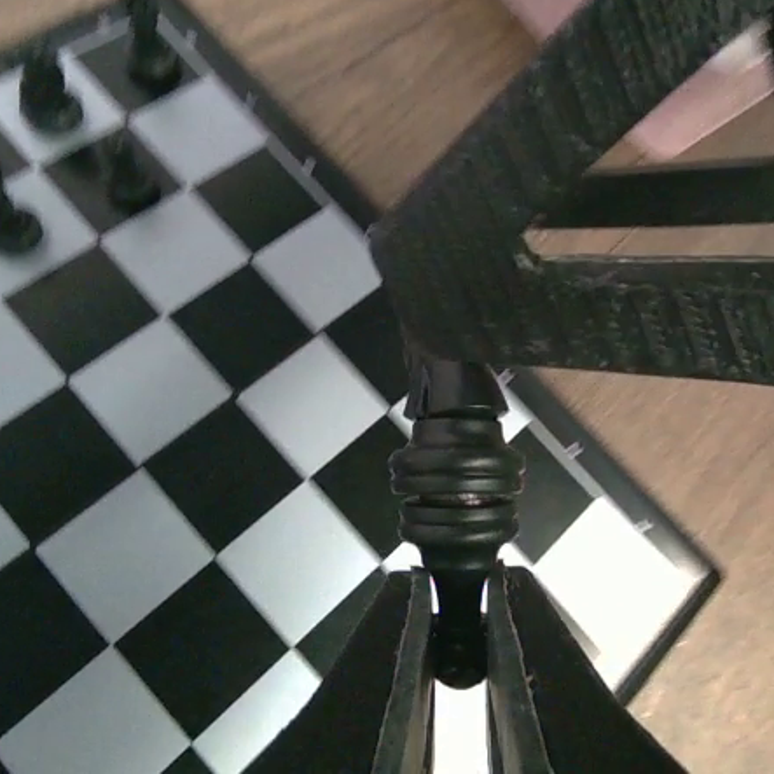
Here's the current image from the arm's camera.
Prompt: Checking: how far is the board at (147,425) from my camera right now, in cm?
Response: About 19 centimeters

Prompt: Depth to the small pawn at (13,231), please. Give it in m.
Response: About 0.19 meters

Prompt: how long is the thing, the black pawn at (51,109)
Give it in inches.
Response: About 1 inch

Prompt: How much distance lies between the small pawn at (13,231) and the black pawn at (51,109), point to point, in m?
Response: About 0.04 meters

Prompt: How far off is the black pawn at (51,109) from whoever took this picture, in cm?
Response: About 21 centimeters

